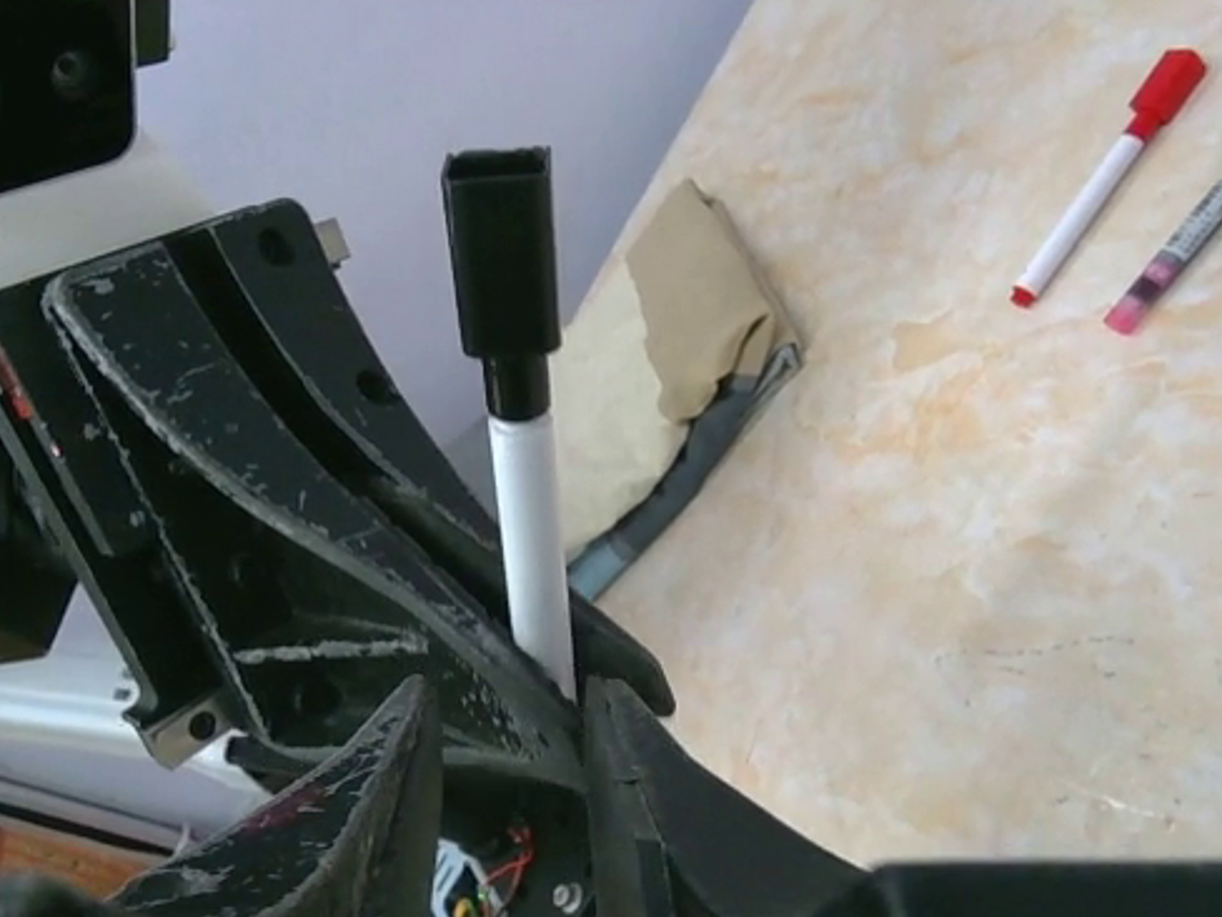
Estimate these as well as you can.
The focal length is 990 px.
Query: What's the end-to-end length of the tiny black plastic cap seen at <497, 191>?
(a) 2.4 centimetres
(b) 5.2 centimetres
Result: (a)
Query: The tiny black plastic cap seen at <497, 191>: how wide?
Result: 1.2 centimetres
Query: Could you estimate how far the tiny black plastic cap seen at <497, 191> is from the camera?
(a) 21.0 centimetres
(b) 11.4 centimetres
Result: (b)
